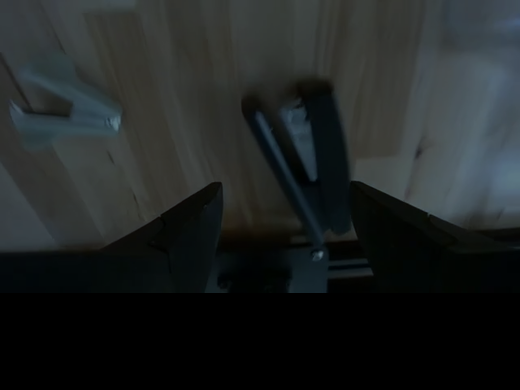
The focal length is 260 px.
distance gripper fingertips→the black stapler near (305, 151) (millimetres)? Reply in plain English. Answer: approx 65 millimeters
